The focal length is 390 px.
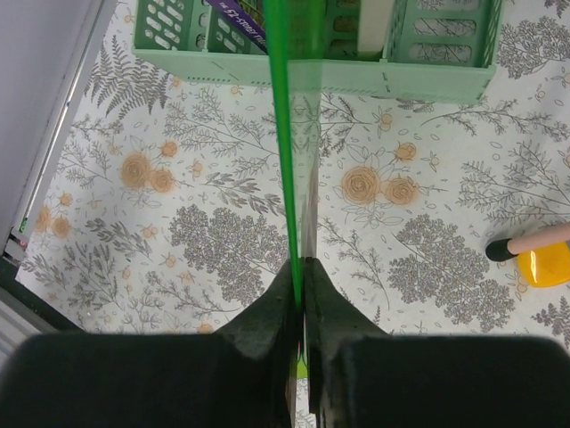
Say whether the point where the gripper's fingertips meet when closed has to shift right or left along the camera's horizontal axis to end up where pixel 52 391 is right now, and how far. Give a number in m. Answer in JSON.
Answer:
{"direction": "left", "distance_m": 0.026}

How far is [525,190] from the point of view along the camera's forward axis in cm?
34.5

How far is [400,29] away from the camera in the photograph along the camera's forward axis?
0.373m

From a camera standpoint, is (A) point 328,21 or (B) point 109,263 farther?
(B) point 109,263

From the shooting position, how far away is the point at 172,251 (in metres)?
0.474

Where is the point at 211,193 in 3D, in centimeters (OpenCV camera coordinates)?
(-8.5, -2.3, 45.4)

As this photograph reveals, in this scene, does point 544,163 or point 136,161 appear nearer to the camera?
point 544,163

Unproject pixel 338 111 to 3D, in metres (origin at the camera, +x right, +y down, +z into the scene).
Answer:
(0.057, -0.107, 0.402)

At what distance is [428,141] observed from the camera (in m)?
0.373

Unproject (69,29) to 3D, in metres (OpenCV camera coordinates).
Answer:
(-0.293, -0.250, 0.537)

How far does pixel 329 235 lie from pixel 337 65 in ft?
0.565

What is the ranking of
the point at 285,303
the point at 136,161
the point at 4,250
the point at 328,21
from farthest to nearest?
the point at 4,250 → the point at 136,161 → the point at 328,21 → the point at 285,303

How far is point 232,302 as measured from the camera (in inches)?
17.65

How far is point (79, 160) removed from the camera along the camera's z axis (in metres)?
0.518

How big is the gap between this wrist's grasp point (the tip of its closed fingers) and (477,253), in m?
0.278

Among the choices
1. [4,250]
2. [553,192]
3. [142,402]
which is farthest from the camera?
[4,250]

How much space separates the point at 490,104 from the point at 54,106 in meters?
0.545

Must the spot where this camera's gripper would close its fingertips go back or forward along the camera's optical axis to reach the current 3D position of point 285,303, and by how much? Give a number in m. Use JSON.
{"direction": "back", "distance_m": 0.052}

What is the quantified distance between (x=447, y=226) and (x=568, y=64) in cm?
17.9

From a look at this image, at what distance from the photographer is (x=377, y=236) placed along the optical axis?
0.392 m

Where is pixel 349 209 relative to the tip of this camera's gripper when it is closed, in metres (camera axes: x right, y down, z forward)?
(0.061, -0.024, 0.252)

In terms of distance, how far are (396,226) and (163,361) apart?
37.4cm

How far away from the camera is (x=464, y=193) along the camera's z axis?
0.363m

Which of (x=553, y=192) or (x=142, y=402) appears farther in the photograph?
(x=553, y=192)

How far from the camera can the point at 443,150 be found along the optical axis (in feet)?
1.211

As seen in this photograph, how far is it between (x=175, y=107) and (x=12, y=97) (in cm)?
24.3

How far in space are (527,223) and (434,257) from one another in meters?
0.090
